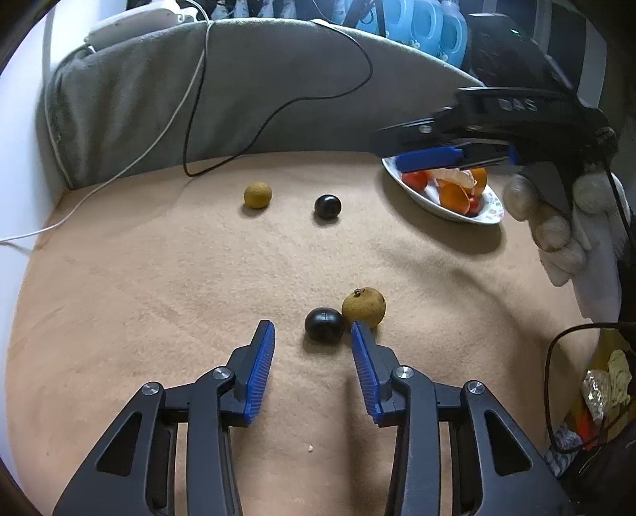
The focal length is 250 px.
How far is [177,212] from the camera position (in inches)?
8.12

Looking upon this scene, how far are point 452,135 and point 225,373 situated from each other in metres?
0.15

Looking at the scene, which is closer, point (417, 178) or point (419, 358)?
point (419, 358)

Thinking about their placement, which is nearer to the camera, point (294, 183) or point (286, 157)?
point (294, 183)

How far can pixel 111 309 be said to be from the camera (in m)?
0.13

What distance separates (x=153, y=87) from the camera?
7.10 inches

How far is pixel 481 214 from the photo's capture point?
25.4 centimetres

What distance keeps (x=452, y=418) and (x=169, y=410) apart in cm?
9.6

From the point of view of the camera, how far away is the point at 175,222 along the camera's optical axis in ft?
0.65

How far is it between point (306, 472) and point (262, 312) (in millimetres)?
101

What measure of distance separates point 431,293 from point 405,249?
0.05m

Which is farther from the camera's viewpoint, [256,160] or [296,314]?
[256,160]

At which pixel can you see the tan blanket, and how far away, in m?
(159, 278), 0.157 m

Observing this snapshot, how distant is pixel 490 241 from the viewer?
239 mm

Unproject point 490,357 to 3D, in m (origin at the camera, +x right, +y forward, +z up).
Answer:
(0.136, 0.142, -0.072)

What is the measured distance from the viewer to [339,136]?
12.49 inches

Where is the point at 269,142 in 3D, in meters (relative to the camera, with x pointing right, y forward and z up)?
(-0.058, 0.295, 0.162)

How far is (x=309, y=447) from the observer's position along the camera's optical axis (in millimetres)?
100
